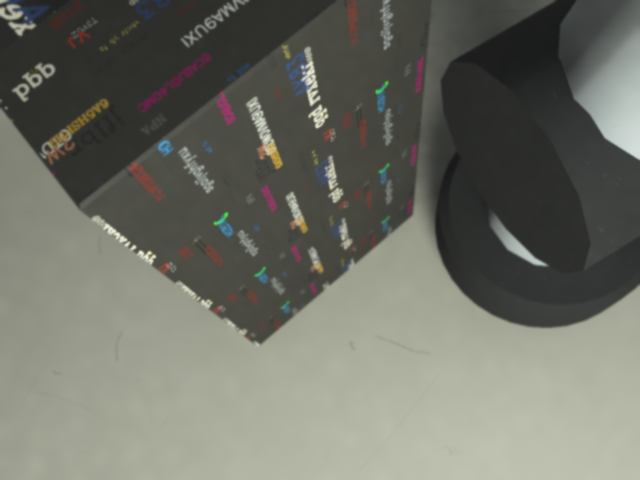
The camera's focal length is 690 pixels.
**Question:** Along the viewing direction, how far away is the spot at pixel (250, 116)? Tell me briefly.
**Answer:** Approximately 15 centimeters.

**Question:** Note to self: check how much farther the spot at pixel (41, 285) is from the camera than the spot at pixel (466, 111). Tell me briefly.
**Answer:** Close to 13 centimeters.

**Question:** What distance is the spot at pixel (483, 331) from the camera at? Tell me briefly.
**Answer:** I'd estimate 31 centimeters.

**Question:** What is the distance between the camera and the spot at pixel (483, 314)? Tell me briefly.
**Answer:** Close to 31 centimeters.

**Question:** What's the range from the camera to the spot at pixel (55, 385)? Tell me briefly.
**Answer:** 32 centimeters from the camera.

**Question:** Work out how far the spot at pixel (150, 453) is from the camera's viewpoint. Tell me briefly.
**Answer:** It's roughly 31 centimeters from the lens.

